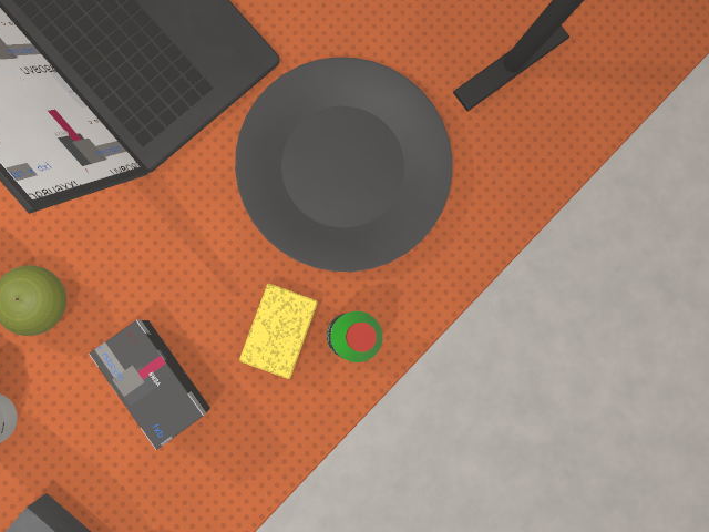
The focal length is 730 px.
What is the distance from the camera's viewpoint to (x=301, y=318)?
835mm

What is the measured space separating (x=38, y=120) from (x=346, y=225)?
14.44 inches

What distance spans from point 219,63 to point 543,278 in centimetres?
101.7

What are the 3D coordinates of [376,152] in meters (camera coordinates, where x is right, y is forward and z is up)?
(0.026, 0.892, 0.139)

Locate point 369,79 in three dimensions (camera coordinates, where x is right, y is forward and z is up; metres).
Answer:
(0.018, 0.887, 0.227)

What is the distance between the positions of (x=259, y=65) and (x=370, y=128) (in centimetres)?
15.5

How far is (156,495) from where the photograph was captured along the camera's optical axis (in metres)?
0.835

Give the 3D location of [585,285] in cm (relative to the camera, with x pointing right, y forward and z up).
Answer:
(51.8, 166.6, -4.3)

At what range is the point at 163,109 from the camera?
86.1 centimetres

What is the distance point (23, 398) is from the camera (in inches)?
32.63

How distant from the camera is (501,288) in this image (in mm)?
1646

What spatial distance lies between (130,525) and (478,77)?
0.679 m

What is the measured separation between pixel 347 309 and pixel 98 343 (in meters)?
0.299

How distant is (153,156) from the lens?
33.70 inches

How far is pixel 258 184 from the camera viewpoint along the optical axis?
864mm

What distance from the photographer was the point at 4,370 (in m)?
0.829

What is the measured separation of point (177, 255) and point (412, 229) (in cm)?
28.3

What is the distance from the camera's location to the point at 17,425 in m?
0.825
